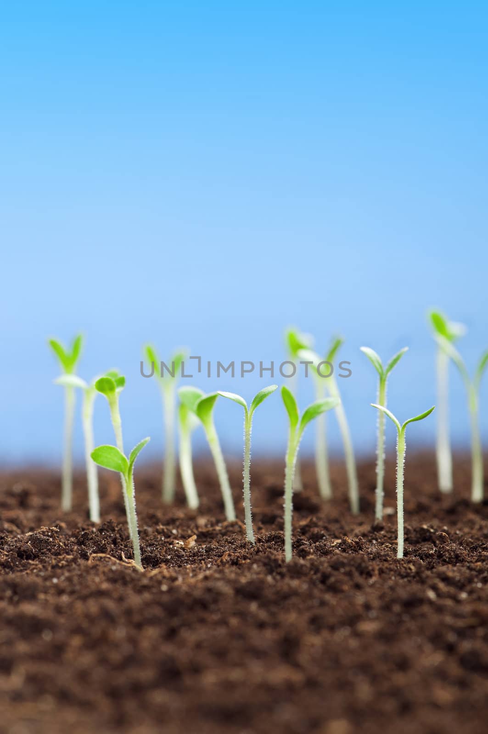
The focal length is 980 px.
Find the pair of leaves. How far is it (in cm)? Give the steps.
Position in the image: (406, 422)
Opposite edges: (373, 407), (429, 414)
Size in pixels = √((429 - 373)² + (414 - 407)²) = 56 px
Real size ≈ 1.3 cm
Depth = focal length · real size / size in pixels = 980 · 1.3 / 56 = 22.8 cm
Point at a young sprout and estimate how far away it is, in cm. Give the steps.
Position in the image: (443, 397)
Opposite edges: (443, 315), (443, 491)
Size in pixels = 491 - 315 = 176 px
Real size ≈ 5.4 cm
Depth = focal length · real size / size in pixels = 980 · 5.4 / 176 = 30.1 cm
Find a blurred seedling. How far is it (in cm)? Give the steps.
Position in the image: (381, 402)
Opposite edges: (378, 355), (378, 519)
Size in pixels = 519 - 355 = 164 px
Real size ≈ 4.1 cm
Depth = focal length · real size / size in pixels = 980 · 4.1 / 164 = 24.5 cm
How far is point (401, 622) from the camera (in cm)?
19.2
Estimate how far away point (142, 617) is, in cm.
19.1
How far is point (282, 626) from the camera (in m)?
0.188
